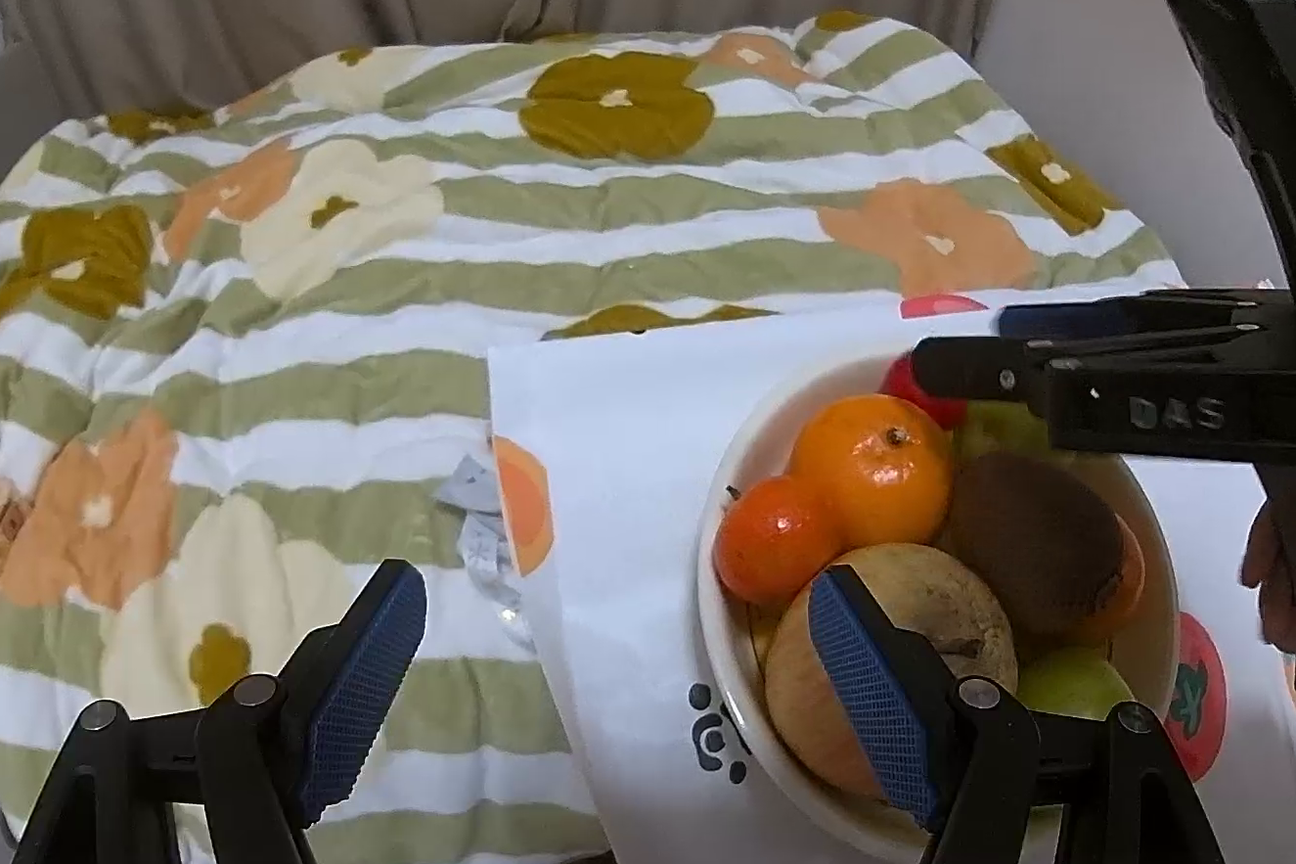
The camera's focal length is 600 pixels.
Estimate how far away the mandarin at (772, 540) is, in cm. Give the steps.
Real size ≈ 3.6 cm
Edge pixels: (724, 586), (819, 498)
Apparent size = √((819 − 724)² + (586 − 498)²) = 129 px
Distance from the camera = focal length × real size / apparent size = 600 × 3.6 / 129 = 16.7 cm
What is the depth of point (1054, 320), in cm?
16.4
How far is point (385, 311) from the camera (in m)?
0.56
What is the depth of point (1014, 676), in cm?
12.3
